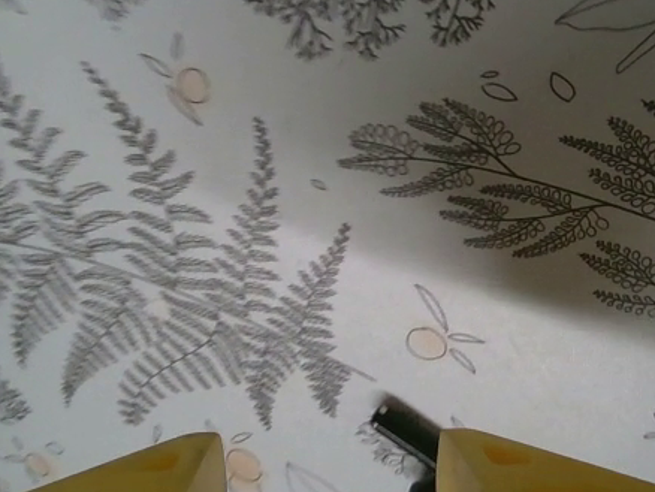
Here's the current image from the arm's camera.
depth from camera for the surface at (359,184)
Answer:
11.8 cm
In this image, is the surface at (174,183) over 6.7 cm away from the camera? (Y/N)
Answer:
Y
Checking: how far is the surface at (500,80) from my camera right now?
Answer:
10.1 cm
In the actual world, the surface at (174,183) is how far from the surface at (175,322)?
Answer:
3.7 cm
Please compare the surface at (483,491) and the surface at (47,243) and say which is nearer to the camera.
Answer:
The surface at (483,491)
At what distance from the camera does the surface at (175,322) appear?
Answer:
14.8 cm
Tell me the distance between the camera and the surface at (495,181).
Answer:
10.8 cm
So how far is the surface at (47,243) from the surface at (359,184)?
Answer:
8.9 cm
